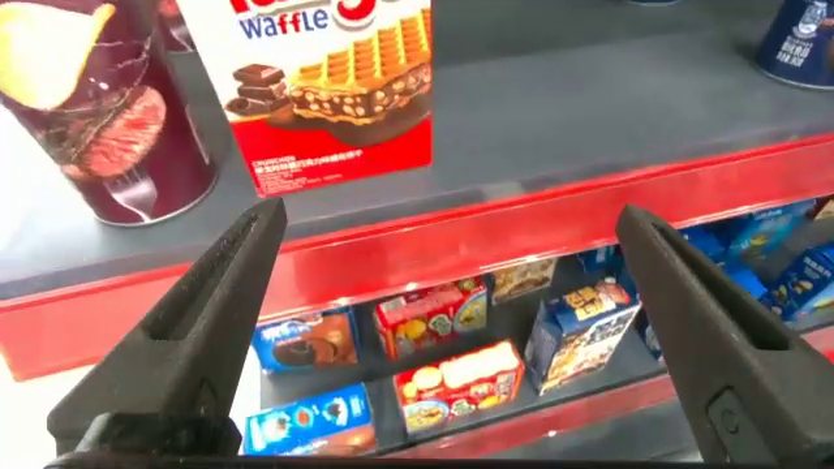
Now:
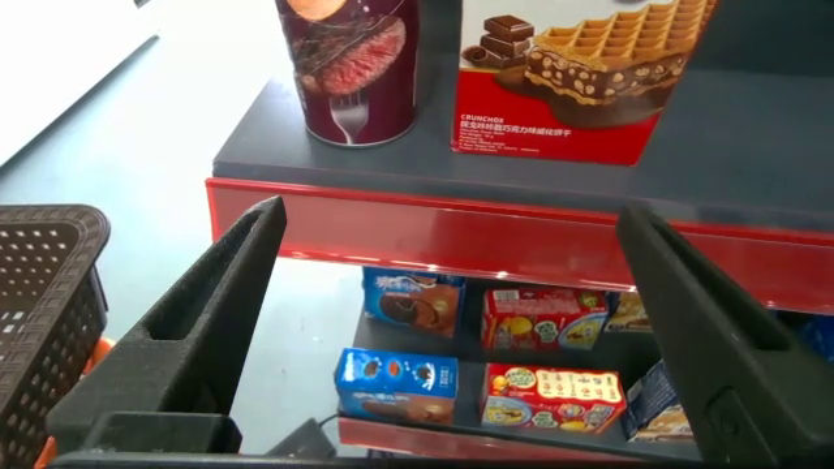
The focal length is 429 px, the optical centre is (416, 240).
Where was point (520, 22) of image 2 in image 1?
[267, 68]
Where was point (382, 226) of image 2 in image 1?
hidden
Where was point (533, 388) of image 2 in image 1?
[441, 384]
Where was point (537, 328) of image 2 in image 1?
[431, 325]
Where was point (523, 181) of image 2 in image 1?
[332, 209]
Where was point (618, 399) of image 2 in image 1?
[516, 363]
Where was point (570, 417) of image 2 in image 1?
[482, 396]
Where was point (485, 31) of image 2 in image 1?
[238, 83]
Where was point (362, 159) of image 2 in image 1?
[169, 232]
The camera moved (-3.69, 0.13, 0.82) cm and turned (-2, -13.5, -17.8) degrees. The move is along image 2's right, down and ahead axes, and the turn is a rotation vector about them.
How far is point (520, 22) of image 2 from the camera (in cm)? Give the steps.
Match in image 1: (267, 68)
Lens distortion: small
Without the rotation = (267, 68) rotated by (2, 13.5, 17.8) degrees = (430, 36)
Parallax in x = 430 − 520 = -90 px
Pixels from centre = 430 − 416 = 14 px
Depth = (focal length × move right − pixels from centre × move ahead) ÷ parallax = (429 × (-3.69) − 14 × 0.82) ÷ (-90) = (-1583.01 − 11.48) ÷ (-90) = -1594.49 ÷ (-90) = 17.7 cm
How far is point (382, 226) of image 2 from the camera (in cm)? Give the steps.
Match in image 1: hidden, so can't triangulate
Depth by eye ≈ 22.0 cm
